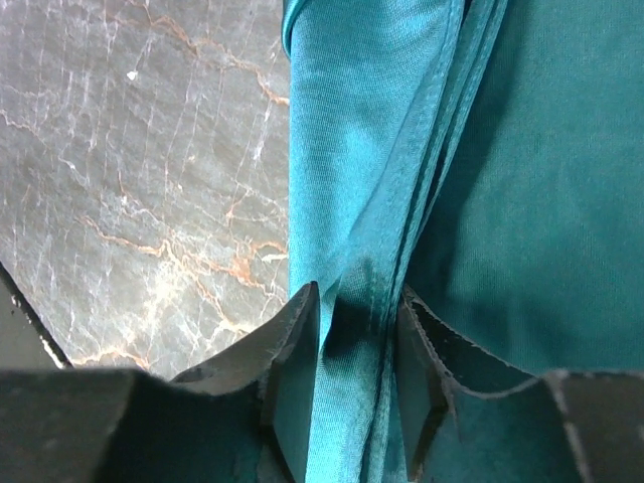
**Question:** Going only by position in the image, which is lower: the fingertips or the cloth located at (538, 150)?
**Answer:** the fingertips

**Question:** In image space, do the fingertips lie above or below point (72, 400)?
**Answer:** above

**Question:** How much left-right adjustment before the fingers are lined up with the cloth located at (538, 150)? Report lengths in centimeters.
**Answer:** right 5.4 centimeters

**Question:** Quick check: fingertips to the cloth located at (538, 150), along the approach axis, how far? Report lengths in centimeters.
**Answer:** 2.0 centimeters

